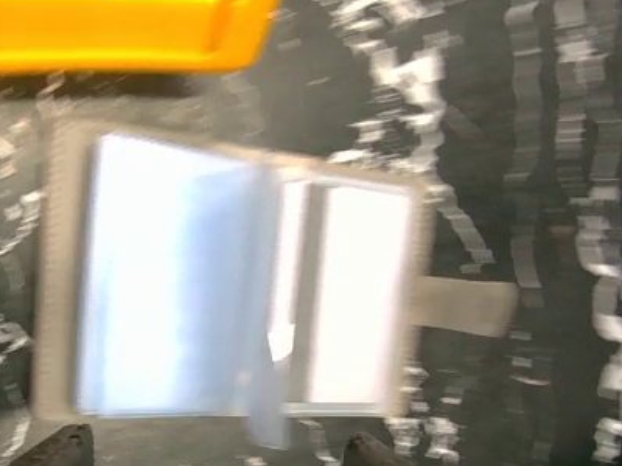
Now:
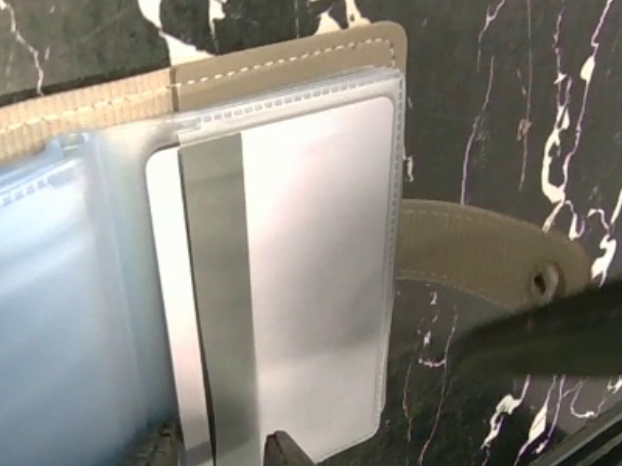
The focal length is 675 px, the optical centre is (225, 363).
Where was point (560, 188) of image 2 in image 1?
[617, 267]
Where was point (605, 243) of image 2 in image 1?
out of view
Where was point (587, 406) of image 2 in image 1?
out of view
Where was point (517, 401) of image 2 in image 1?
out of view
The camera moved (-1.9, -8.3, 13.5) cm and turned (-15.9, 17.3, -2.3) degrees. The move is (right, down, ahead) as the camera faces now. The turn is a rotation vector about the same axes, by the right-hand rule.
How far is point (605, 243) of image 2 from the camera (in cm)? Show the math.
Same point in image 1: out of view, so can't triangulate
Depth ≈ 26.0 cm
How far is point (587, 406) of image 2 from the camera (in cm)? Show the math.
Same point in image 1: out of view, so can't triangulate
Depth ≈ 32.9 cm
